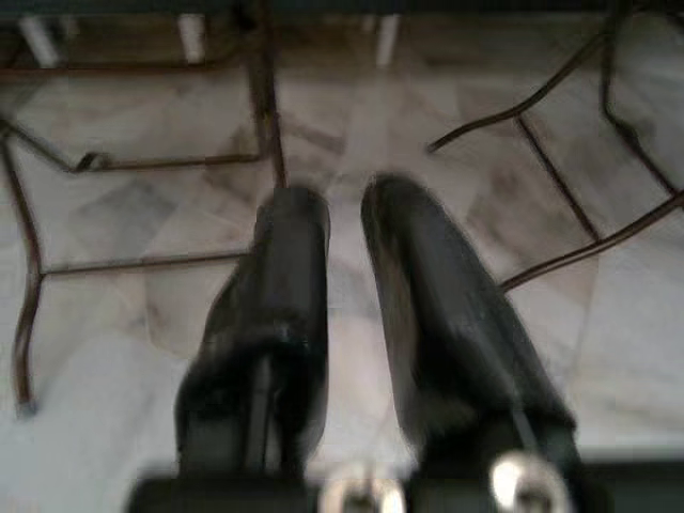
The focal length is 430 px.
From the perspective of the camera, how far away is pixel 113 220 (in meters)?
0.97

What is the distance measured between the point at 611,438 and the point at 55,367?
97.9cm

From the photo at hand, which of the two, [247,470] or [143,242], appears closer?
[247,470]

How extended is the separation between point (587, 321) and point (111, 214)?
1044mm

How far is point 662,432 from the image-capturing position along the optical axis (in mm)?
755

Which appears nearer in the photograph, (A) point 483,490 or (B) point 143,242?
(A) point 483,490

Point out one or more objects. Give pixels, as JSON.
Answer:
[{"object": "dark metal legs", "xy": [268, 96]}]

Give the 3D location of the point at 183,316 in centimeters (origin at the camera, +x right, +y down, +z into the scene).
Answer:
(-30.3, 12.4, 82.8)

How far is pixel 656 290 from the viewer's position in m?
0.92

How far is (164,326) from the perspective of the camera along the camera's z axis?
0.82 metres

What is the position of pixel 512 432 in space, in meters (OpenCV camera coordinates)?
(0.028, 0.029, 0.071)

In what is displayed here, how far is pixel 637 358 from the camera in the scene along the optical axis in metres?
0.82

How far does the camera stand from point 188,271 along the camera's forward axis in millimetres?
886

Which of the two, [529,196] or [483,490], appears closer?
[483,490]

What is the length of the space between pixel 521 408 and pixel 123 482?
0.77 m

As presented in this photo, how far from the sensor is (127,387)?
2.460 feet

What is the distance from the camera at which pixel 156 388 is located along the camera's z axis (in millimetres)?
750

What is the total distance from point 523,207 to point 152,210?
87.5 cm
